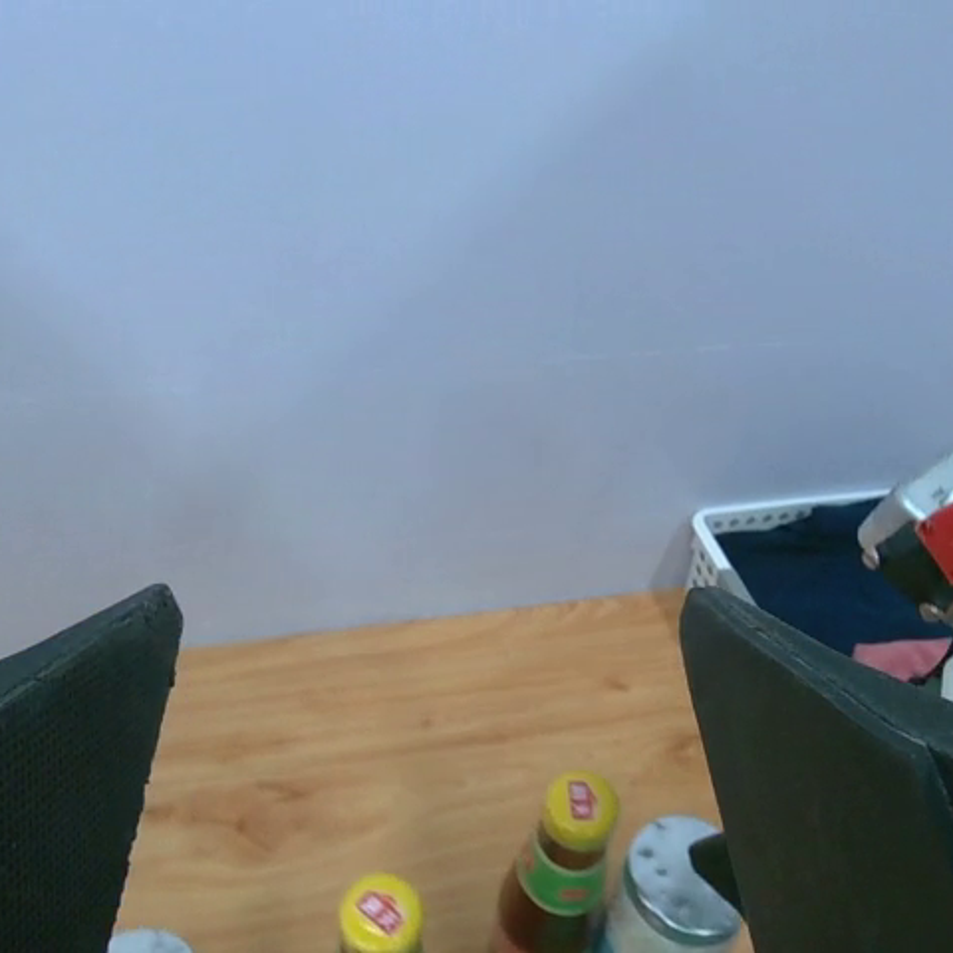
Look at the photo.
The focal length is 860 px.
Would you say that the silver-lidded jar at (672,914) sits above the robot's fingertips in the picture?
No.
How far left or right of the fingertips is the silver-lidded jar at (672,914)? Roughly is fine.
It comes to 103 mm to the right.
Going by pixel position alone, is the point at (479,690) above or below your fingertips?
The point at (479,690) appears below the fingertips in the photo.
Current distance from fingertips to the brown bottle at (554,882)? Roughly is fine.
The gap is 290 mm.
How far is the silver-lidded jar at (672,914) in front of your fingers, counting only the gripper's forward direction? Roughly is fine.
Approximately 16 mm.
